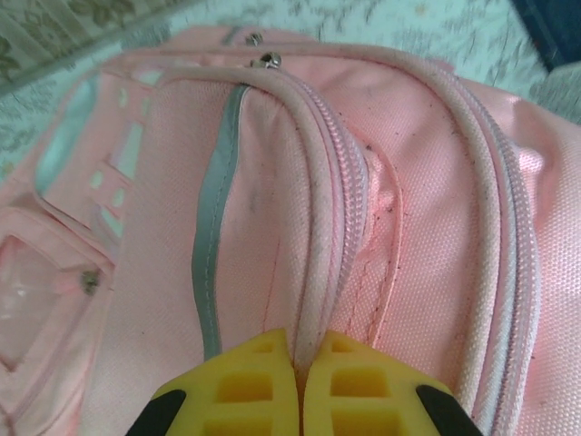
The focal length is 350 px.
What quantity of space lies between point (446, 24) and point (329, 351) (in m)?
0.382

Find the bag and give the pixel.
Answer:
(273,182)

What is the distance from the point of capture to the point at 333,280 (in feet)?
0.262

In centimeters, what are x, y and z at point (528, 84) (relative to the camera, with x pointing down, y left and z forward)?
(-12.5, -22.0, 32.8)

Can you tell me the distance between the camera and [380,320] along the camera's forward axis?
0.091 meters

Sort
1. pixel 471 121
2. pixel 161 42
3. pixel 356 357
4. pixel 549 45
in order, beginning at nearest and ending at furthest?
pixel 356 357, pixel 471 121, pixel 549 45, pixel 161 42

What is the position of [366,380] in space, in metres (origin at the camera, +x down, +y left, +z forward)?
(0.032, -0.014, 0.070)

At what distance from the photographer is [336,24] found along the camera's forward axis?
362 mm

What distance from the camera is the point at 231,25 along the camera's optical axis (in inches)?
14.62

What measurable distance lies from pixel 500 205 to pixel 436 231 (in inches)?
0.68

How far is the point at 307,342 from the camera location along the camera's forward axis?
75 millimetres

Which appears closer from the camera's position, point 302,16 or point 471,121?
point 471,121

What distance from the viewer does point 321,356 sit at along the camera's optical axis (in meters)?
0.074

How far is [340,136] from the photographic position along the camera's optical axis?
90 millimetres

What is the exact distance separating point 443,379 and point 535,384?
0.024 metres

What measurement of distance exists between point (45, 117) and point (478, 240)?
0.424 metres

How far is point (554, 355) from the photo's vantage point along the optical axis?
8.9 cm
